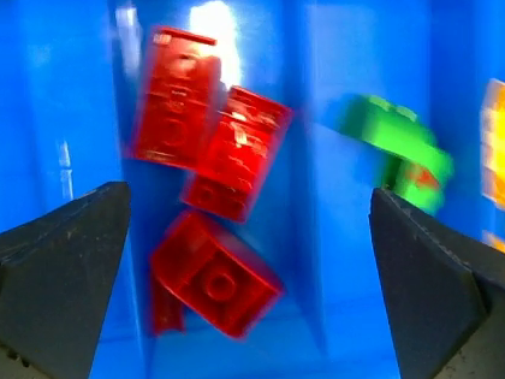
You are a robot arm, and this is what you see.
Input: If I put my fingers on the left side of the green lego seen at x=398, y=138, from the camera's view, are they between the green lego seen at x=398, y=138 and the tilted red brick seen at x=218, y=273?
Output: yes
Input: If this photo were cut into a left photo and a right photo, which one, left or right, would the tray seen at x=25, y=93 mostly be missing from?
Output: right
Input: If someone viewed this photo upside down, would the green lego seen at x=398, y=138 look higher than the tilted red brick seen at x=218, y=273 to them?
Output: no
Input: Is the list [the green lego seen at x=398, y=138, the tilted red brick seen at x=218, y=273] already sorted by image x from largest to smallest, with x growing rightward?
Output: yes
